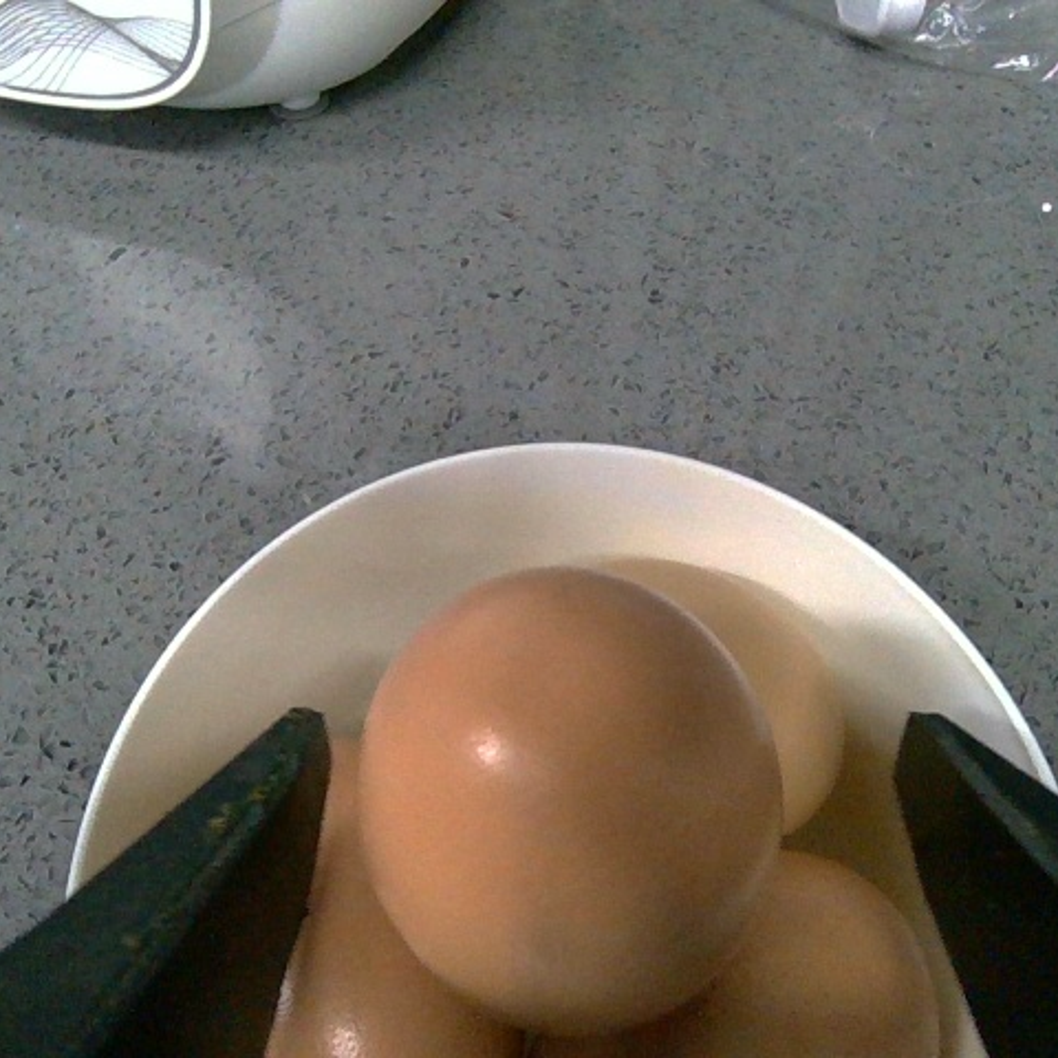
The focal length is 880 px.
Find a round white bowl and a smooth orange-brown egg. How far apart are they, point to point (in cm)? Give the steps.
Round white bowl: at (303, 627), depth ≈ 12.9 cm
Smooth orange-brown egg: at (574, 787), depth ≈ 7.1 cm
Gap in the image plane ≈ 3.8 cm
Depth gap = 12.9 - 7.1 = 5.8 cm
Total distance = sqrt(gap in the image plane^2 + depth gap^2) = sqrt(3.8^2 + 5.8^2) = 6.9 cm
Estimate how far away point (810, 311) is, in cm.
21.9
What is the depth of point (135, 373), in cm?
21.1
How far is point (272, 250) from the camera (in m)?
0.23
